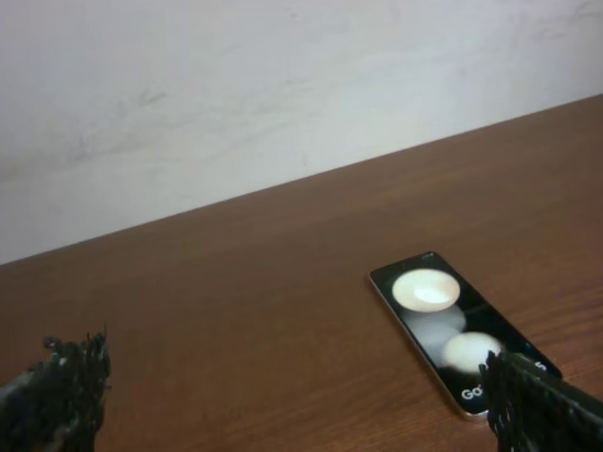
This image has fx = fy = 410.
How far away from the viewer does the spot at pixel (x=520, y=188) sit? Measure in mm. 477 mm.
the depth at the spot at pixel (x=374, y=322)? Measure in mm. 341 mm.
Say which is nearer to the lens: the spot at pixel (x=244, y=433) or the spot at pixel (x=452, y=70). The spot at pixel (x=244, y=433).
